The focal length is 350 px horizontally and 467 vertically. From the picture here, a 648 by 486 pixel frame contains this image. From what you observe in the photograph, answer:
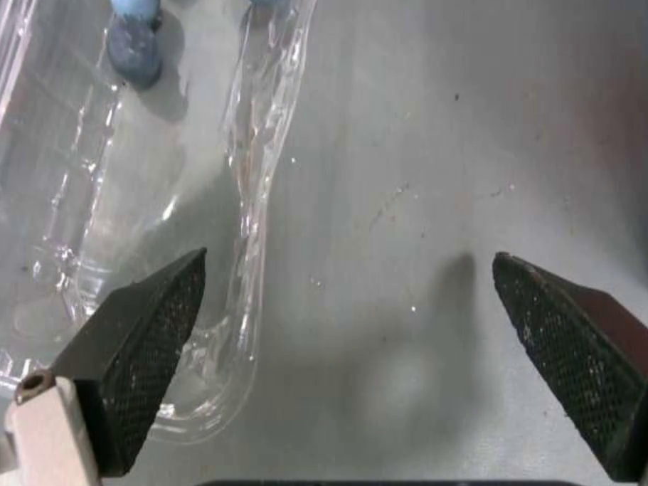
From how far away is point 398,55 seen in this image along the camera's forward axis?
0.154m

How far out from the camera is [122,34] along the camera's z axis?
5.53 inches

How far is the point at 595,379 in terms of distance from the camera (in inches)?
3.04

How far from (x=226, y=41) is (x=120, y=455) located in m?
0.131

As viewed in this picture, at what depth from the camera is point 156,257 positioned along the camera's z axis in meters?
0.136

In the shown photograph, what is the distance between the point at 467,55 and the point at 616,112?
0.065 m

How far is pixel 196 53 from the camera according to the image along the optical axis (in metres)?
0.153

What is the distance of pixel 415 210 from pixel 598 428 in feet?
0.260

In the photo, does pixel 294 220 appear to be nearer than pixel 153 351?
No

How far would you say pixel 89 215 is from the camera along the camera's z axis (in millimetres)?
139

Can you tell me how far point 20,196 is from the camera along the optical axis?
0.140 metres

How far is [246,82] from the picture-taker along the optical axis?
0.495 feet

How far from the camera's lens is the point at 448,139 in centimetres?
14.6

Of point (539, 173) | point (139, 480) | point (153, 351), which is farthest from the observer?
point (539, 173)

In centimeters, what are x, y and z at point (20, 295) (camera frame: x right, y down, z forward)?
(-12.0, 1.6, 13.3)

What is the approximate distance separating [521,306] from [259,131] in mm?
109

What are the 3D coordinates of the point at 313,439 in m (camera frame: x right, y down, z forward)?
(-0.004, 0.053, 0.124)

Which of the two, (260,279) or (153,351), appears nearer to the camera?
(153,351)

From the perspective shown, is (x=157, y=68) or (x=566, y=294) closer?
(x=566, y=294)

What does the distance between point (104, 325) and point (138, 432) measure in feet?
0.068

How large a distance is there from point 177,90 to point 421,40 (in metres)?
0.110

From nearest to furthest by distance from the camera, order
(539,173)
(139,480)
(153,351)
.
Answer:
1. (153,351)
2. (139,480)
3. (539,173)

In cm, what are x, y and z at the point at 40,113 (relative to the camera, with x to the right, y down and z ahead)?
(-12.3, -4.2, 14.7)
